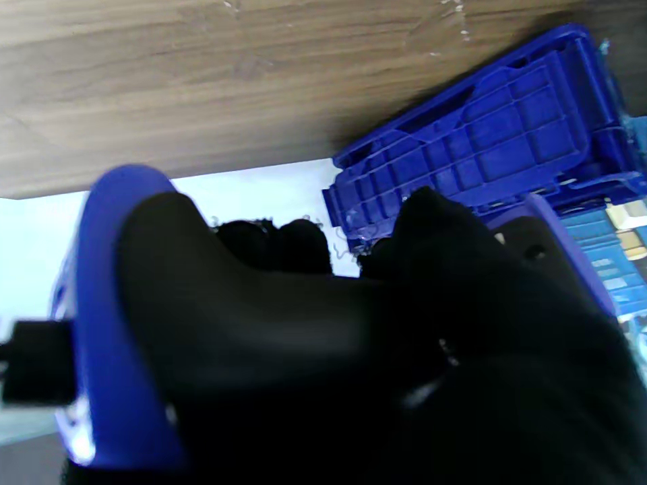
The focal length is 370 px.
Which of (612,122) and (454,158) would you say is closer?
(612,122)

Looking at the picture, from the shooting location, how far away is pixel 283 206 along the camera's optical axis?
1.772ft

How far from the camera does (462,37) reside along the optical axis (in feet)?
1.059

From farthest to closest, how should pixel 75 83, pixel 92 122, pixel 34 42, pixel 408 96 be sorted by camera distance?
pixel 408 96 → pixel 92 122 → pixel 75 83 → pixel 34 42

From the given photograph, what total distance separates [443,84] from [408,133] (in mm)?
70

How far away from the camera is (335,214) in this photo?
449mm

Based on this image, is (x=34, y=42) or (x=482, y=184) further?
(x=482, y=184)

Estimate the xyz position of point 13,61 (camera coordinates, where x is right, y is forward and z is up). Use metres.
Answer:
(-0.230, 0.249, 0.135)

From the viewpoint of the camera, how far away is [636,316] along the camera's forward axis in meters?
0.567

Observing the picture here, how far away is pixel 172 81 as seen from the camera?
0.307m

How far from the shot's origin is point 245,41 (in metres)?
0.282

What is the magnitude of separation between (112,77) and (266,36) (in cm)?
13.2

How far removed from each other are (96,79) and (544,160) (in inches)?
14.42

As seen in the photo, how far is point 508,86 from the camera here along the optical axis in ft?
1.019

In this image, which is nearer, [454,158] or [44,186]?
[454,158]

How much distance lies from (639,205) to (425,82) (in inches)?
18.88

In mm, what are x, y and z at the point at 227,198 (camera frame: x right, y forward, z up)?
(-141, 527, 65)

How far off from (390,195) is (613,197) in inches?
9.49

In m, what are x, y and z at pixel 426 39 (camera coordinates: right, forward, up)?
(0.086, 0.316, 0.171)

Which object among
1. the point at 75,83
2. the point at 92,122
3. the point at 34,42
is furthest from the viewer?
the point at 92,122

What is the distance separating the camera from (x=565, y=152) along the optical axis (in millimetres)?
293

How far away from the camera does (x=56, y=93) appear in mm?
289

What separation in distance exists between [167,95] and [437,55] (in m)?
0.247
